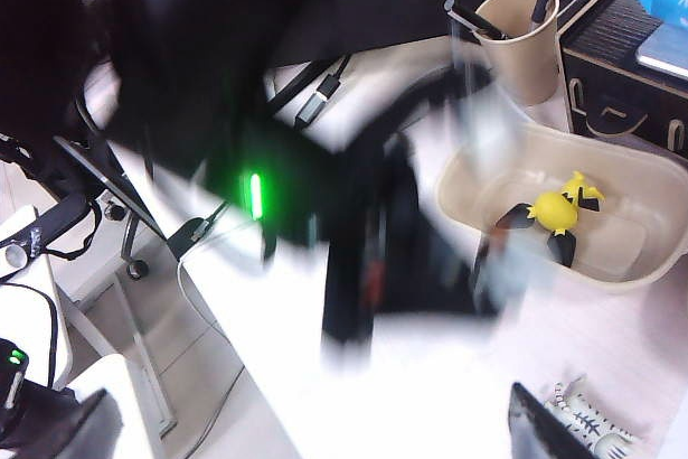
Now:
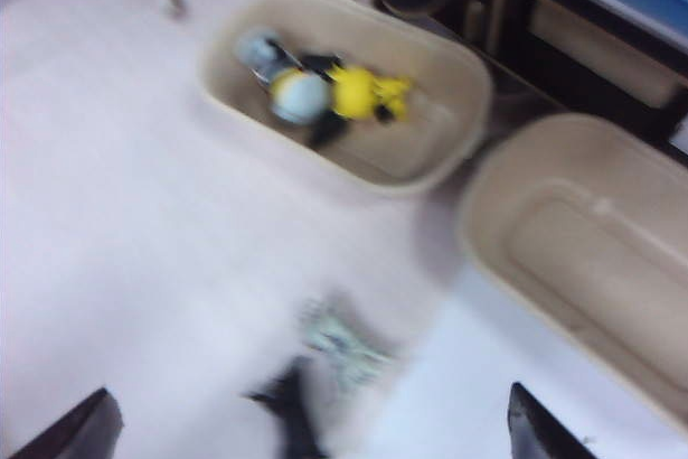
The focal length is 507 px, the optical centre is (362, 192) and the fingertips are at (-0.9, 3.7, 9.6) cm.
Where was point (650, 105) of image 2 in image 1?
out of view
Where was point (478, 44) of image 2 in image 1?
[680, 153]
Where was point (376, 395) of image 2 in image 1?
out of view
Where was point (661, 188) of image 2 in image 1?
out of view
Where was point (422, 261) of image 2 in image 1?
[658, 351]
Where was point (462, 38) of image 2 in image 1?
[666, 150]
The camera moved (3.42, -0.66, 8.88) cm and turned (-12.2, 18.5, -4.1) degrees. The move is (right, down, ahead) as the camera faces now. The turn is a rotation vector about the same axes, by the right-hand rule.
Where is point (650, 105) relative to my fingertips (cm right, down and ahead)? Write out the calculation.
Match in image 1: out of view, so can't triangulate
Estimated depth ≈ 27.9 cm
Right of the camera ≈ 15.7 cm
Down from the camera ≈ -4.7 cm
Offset = (right, down, depth) − fingertips = (15.7, -4.7, 27.9) − (-0.9, 3.7, 9.6) = (16.6, -8.4, 18.3) cm
Would closing now pinch that exact spot? no
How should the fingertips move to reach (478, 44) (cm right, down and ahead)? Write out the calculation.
Match in image 1: (680, 153)
Lens distortion: small
With the camera's turn undone = (680, 153) rotated by (12.2, -18.5, 4.1) degrees = (496, 68)
Shift in y = 68 − 44 = 24 px
Pixels from centre = 68 − 192 = -124 px
Depth = (focal length × move down − pixels from centre × move ahead) ÷ shift = (507 × (-0.66) − (-124) × 8.88) ÷ 24 = (-334.62 − (-1101.12)) ÷ 24 = 766.5 ÷ 24 = 31.9 cm
Right of the camera = (x − centre x) × depth ÷ focal length = (478 − 362) × 31.9 ÷ 507 = 7.3 cm
Down from the camera = (y − centre y) × depth ÷ focal length = (44 − 192) × 31.9 ÷ 507 = -9.3 cm
Offset = (right, down, depth) − fingertips = (7.3, -9.3, 31.9) − (-0.9, 3.7, 9.6) = (8.2, -13.0, 22.3) cm
Would closing now pinch that exact spot? no
